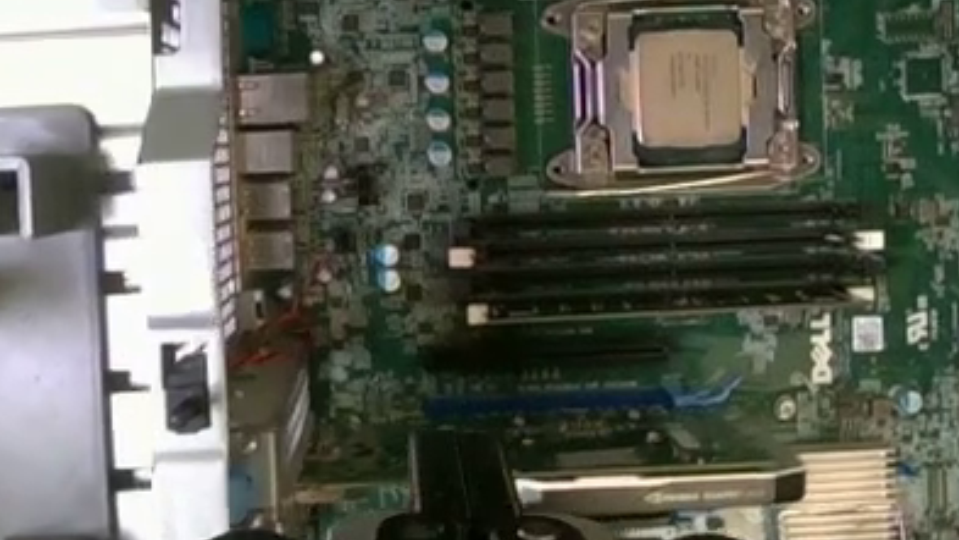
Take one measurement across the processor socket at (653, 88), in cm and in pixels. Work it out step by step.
Actual span ≈ 8.1 cm
Opposite edges: (574, 91), (793, 83)
Span in pixels = √((793 - 574)² + (91 - 83)²) = 219 px
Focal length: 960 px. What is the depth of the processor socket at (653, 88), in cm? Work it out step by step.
Depth = focal length × actual span / span in pixels = 960 × 8.1 / 219 = 35.5 cm
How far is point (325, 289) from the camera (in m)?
0.359
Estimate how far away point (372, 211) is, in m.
0.358
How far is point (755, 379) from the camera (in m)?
0.360
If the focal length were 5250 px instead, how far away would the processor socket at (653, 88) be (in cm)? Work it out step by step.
Depth = focal length × actual span / span in pixels = 5250 × 8.1 / 219 = 194.2 cm
